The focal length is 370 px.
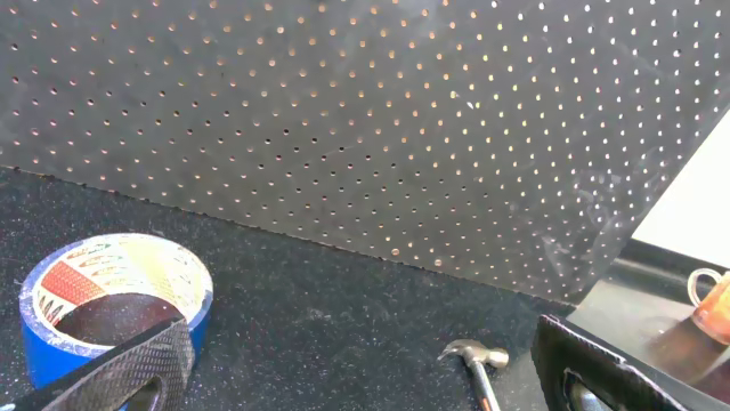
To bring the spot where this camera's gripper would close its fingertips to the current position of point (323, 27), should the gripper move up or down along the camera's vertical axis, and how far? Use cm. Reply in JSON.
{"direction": "up", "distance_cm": 17.0}

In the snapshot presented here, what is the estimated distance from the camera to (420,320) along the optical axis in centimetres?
34.1

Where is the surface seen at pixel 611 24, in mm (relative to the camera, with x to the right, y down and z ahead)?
(205, -152, 305)

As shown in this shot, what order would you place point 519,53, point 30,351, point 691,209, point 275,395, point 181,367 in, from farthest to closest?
1. point 691,209
2. point 519,53
3. point 275,395
4. point 30,351
5. point 181,367

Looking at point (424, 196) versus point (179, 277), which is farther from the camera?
point (424, 196)

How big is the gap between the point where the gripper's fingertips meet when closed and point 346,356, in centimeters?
19.8

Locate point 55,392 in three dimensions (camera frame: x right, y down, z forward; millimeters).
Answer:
(-51, 31, 62)

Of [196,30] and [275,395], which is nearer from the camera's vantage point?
[275,395]

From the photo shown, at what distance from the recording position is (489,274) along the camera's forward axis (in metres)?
0.422

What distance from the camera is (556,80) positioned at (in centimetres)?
32.4

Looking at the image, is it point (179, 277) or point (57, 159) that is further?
point (57, 159)

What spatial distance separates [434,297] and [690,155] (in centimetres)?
29.0

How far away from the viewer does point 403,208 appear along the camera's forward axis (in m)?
0.371

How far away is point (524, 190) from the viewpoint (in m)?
0.374

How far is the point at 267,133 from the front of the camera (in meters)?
0.323

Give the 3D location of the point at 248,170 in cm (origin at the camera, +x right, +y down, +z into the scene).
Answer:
(-10.4, -3.4, 33.7)

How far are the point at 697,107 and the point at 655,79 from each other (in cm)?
5.9

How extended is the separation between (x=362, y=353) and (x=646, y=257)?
0.565 meters

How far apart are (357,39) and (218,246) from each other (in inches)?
8.24

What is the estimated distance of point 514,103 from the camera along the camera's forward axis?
33.0 cm

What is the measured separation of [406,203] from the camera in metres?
0.369

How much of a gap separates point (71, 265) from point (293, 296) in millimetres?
153

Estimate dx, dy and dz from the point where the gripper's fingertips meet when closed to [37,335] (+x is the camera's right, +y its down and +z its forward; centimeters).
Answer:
(-14.9, 2.7, 7.0)

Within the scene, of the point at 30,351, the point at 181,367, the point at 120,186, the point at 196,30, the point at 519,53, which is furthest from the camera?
the point at 120,186

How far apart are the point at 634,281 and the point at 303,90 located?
589 millimetres

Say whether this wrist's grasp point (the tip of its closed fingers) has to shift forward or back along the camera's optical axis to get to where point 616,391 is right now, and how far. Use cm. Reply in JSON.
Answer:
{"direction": "back", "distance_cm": 3.1}

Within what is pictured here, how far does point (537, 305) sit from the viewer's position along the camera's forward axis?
1.413 ft
